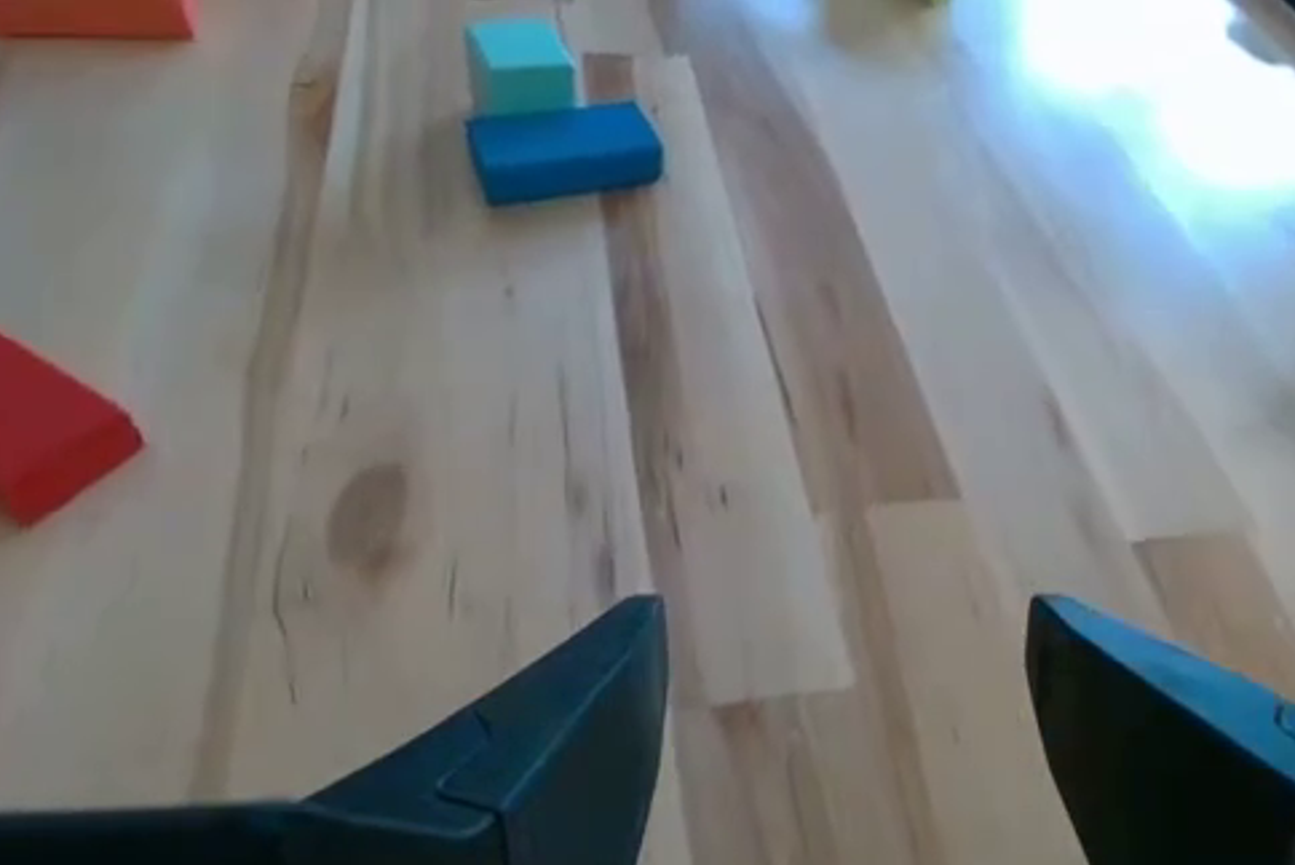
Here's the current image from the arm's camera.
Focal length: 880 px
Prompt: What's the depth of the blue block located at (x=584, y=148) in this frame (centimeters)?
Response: ~28.6 centimeters

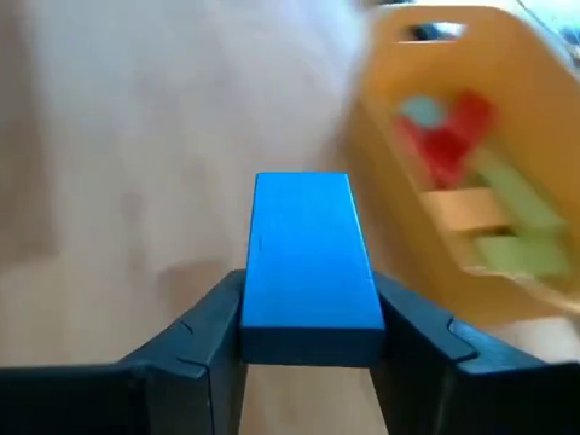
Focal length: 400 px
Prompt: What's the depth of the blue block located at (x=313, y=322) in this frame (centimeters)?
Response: ~7.9 centimeters

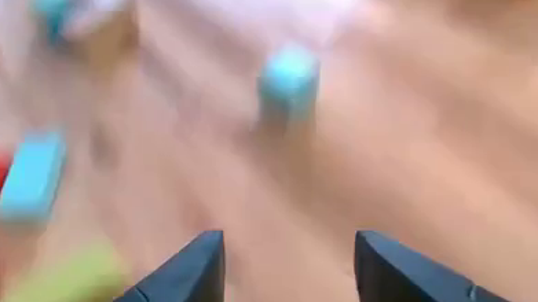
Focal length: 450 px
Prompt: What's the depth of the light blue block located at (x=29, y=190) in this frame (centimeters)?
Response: ~28.5 centimeters

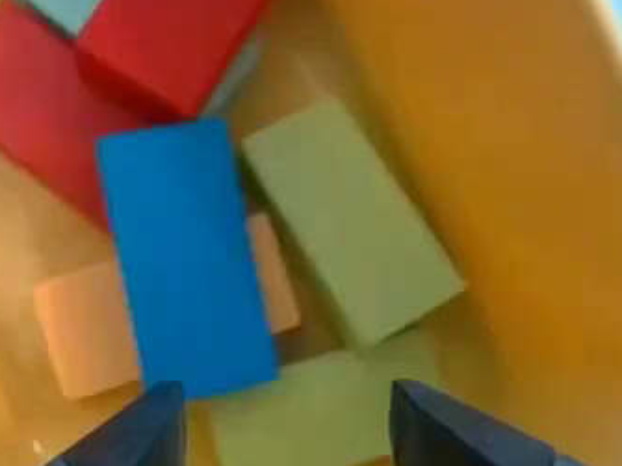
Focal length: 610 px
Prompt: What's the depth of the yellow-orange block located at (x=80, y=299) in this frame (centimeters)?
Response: ~14.5 centimeters

